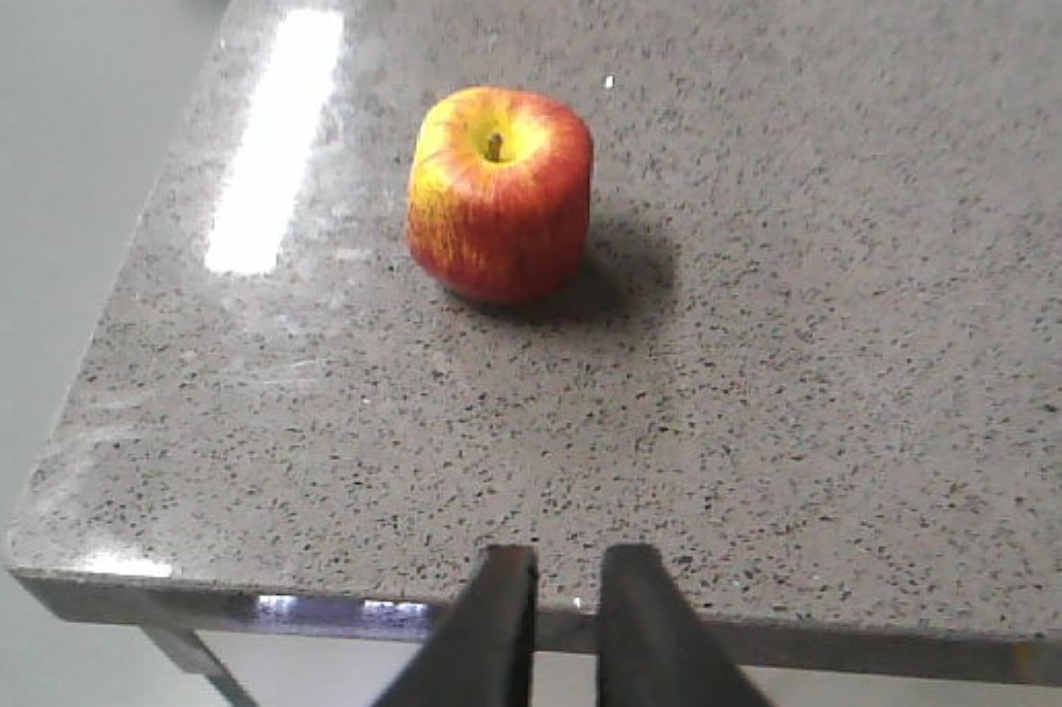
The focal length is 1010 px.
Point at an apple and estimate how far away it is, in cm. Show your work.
Location: (502, 159)
Endpoints: (493, 301), (505, 89)
Apparent size = √((505 − 493)² + (301 − 89)²) = 212 px
True size ≈ 7.4 cm
Depth = focal length × true size ÷ apparent size = 1010 × 7.4 ÷ 212 = 35.3 cm
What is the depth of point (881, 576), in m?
0.319
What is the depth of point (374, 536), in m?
0.327
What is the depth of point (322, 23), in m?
0.489
